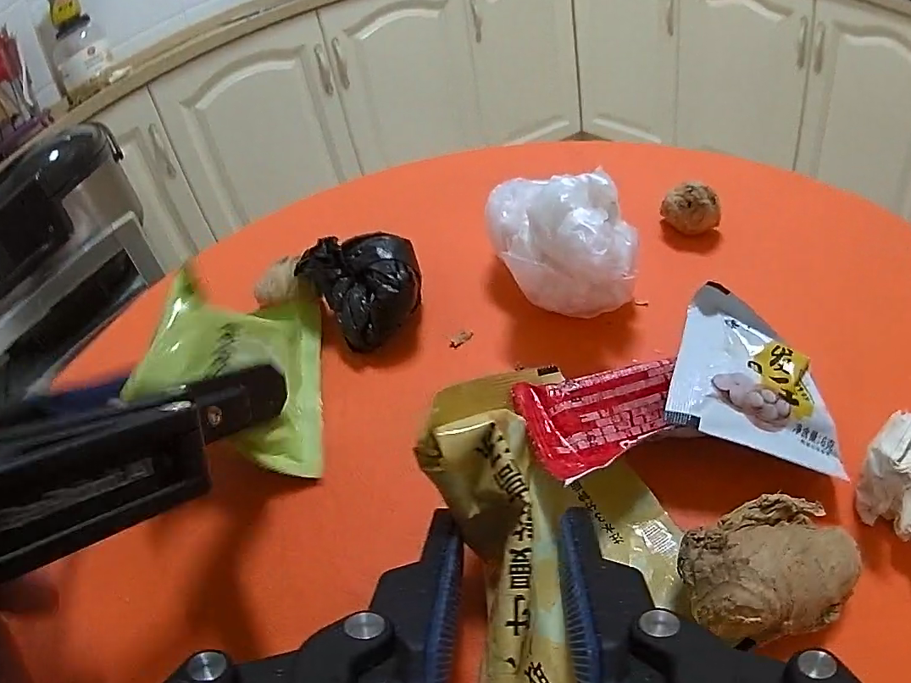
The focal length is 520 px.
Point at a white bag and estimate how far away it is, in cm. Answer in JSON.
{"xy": [560, 233], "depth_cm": 15.9}
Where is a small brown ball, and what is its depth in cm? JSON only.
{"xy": [691, 210], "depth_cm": 20.2}
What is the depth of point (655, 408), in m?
0.132
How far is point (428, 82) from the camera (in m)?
1.220
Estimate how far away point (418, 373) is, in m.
0.179
